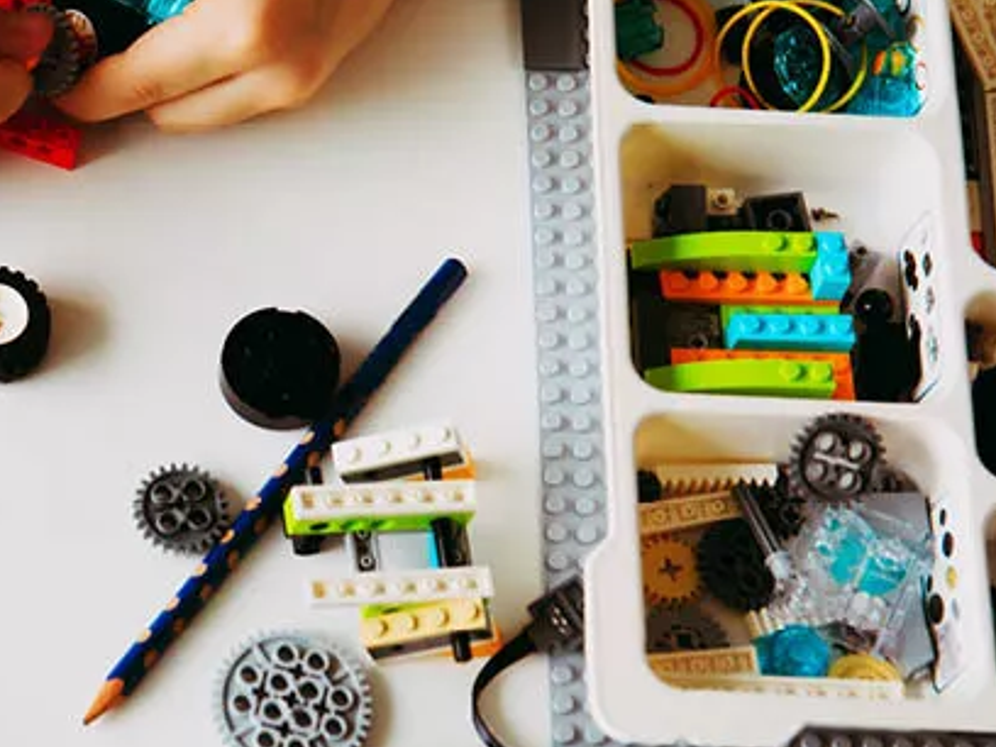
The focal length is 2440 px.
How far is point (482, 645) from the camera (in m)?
0.611
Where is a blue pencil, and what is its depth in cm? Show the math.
Location: (279, 491)
Opposite edges: (89, 721), (460, 262)
Span in the image = sqrt((460 - 89)^2 + (721 - 262)^2) = 590 px
Real span ≈ 15.0 cm
Distance from the camera = focal length * real span / span in the image = 2440 * 15.0 / 590 = 62.0 cm
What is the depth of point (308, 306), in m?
0.645
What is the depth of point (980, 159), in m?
0.645
